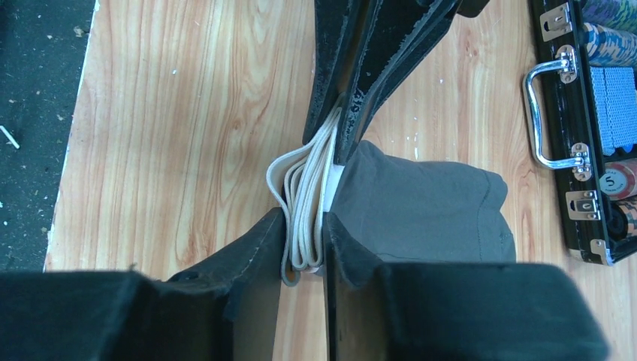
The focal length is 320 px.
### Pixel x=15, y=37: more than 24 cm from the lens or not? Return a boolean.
false

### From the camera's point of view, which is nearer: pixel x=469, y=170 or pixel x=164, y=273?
pixel x=164, y=273

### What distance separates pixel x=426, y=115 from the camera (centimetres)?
25.4 cm

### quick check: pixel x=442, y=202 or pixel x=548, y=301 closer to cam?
pixel x=548, y=301

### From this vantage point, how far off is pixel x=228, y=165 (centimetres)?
17.7 cm

